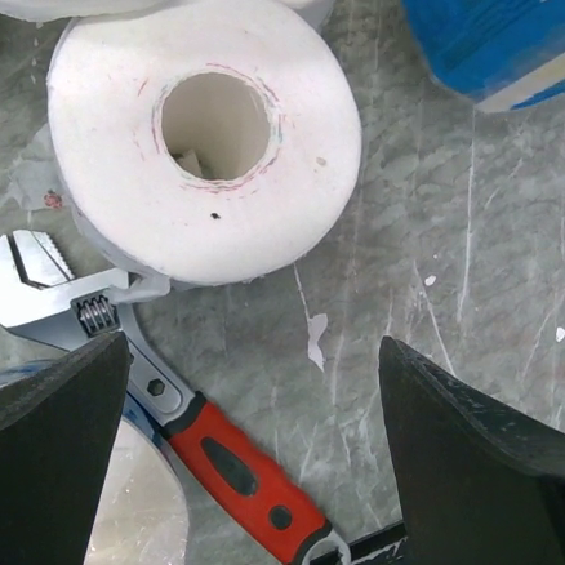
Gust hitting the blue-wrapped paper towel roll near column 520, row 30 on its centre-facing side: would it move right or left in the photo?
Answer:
right
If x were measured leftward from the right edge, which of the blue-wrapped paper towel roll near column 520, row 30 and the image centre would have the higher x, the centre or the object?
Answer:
the centre
